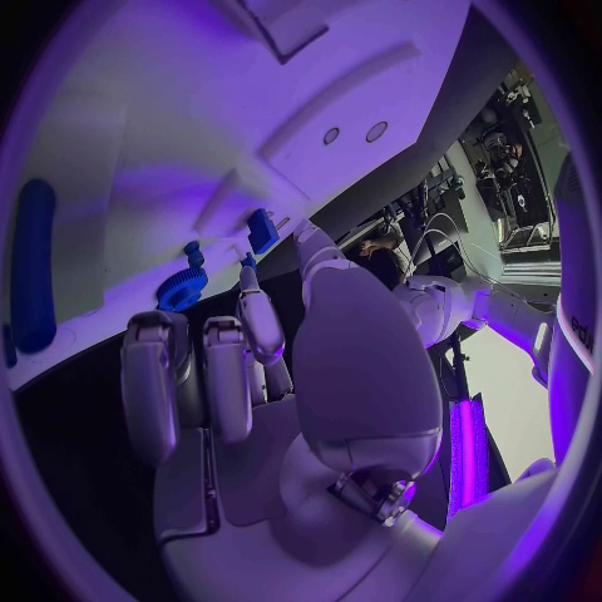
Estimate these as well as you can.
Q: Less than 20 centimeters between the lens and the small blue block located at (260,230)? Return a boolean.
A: true
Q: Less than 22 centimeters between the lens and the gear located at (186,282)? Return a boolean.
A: true
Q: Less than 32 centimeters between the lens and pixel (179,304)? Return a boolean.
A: true
